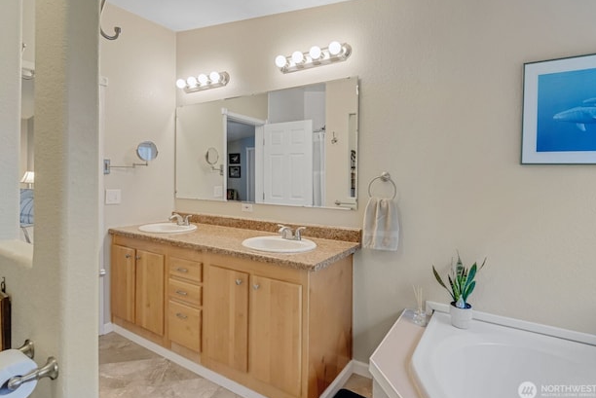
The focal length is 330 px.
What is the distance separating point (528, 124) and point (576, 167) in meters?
0.31

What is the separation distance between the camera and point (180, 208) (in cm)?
313

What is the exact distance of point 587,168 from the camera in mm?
1627

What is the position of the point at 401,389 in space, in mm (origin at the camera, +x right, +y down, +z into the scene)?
(411, 756, 1319)

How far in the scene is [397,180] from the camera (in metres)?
2.11

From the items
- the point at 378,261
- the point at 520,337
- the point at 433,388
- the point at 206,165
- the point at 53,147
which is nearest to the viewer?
the point at 53,147

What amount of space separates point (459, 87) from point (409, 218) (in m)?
0.82

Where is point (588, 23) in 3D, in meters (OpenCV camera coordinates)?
(1.41, -0.85, 1.62)

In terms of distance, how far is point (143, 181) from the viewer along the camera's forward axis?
2.88 m

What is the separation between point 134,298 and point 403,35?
2655 millimetres

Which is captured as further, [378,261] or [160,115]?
[160,115]

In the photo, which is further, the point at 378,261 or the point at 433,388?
the point at 378,261

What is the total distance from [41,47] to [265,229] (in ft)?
6.65

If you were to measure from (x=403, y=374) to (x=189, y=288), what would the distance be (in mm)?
1403

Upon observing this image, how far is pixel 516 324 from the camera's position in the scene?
5.86 ft

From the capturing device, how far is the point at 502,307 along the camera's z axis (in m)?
1.83

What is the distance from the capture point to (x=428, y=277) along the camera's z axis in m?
2.02

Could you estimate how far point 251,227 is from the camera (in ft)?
8.76

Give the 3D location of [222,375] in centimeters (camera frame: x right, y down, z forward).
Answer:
(-47, 110, 208)

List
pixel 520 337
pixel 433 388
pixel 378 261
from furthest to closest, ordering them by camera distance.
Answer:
1. pixel 378 261
2. pixel 520 337
3. pixel 433 388

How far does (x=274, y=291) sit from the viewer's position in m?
1.81

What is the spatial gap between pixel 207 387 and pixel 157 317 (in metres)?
0.64

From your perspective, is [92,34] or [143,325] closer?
[92,34]
